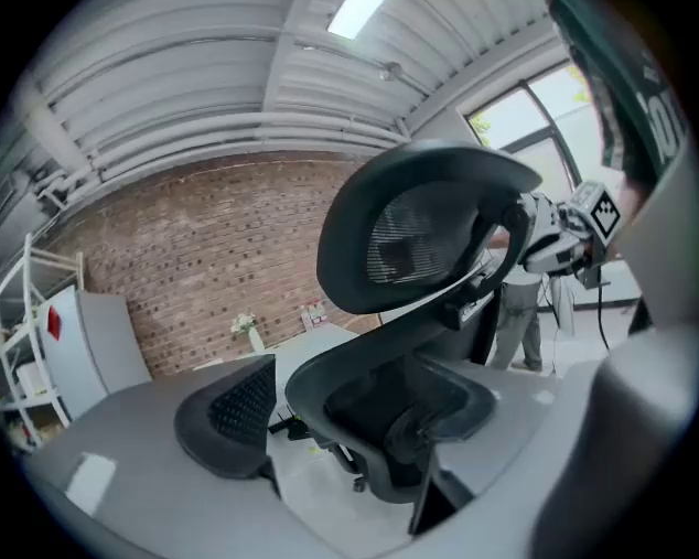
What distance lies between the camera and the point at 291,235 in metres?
1.454

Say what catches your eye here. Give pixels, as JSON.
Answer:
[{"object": "chair", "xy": [416, 326]}]

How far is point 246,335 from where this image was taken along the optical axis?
1.184 metres

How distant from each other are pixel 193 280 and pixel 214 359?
651mm

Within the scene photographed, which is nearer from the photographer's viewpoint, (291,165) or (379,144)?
(291,165)

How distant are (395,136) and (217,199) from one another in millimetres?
2185

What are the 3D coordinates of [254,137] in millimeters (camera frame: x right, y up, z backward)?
(-880, 1315, -1118)

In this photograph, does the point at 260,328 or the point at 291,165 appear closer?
the point at 260,328

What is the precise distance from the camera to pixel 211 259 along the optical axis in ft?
3.621

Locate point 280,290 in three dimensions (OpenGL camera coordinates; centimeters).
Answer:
(-59.0, -9.6, -136.3)

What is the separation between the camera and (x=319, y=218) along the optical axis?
1603 mm

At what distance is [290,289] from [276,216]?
68.3 centimetres

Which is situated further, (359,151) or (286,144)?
(359,151)

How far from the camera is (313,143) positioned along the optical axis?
1480mm

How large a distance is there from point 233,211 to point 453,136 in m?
2.860

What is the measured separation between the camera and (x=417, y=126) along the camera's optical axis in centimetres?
174.0

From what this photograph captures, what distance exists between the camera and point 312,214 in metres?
1.573

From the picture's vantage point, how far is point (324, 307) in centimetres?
154.0
